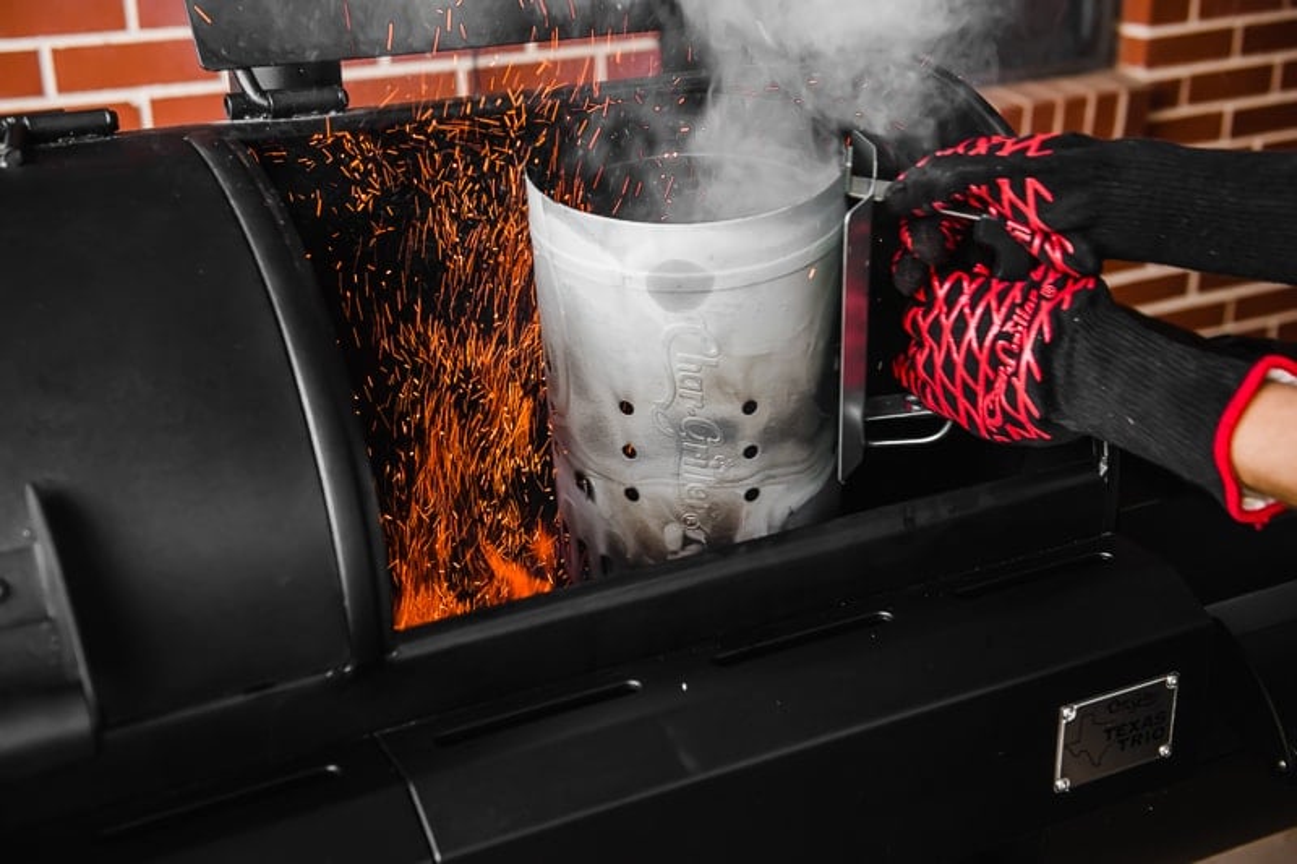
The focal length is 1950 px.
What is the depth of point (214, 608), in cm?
113.3
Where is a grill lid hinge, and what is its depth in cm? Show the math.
Position in the image: (286, 91)
Endpoints: (226, 98), (341, 85)
Span in pixels = √((341 - 226)² + (98 - 85)²) = 116 px
Physical span ≈ 8.2 cm
Depth = focal length × physical span / span in pixels = 1950 × 8.2 / 116 = 137.8 cm
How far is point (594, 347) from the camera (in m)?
1.329
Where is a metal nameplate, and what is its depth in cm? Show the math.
Position in the image: (1116, 731)
Endpoints: (1054, 769), (1179, 691)
Span in pixels = √((1179 - 1054)² + (769 - 691)²) = 147 px
Physical span ≈ 9.9 cm
Depth = focal length × physical span / span in pixels = 1950 × 9.9 / 147 = 131.3 cm
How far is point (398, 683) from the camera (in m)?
1.194
